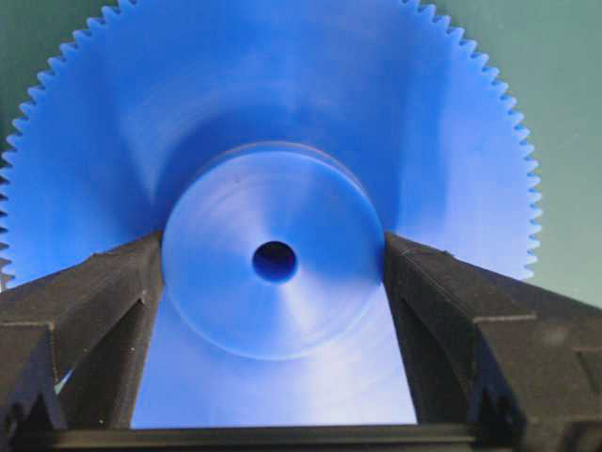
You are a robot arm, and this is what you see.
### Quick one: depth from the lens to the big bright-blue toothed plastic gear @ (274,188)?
156 mm

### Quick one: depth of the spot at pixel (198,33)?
158 mm

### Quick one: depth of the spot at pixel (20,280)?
177 mm

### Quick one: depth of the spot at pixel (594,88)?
180 mm

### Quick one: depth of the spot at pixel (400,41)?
162 mm

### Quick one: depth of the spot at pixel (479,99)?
168 mm

